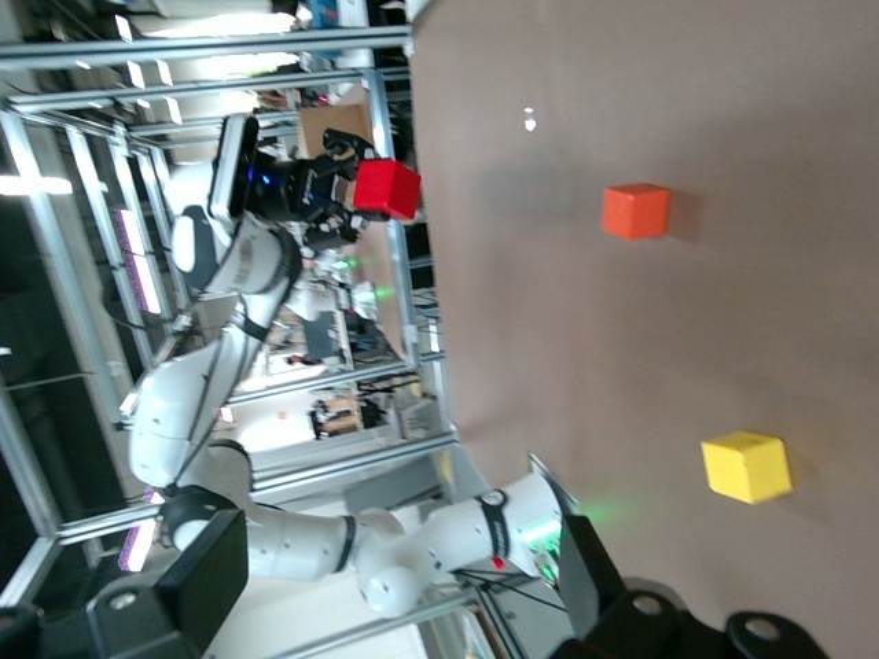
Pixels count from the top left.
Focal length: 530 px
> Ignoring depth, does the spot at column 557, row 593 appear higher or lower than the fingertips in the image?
lower
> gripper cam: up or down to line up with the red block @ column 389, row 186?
up
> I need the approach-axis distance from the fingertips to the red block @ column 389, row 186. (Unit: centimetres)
40.1cm
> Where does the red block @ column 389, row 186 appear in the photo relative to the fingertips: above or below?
above
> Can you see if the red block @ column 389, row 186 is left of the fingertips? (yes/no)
yes
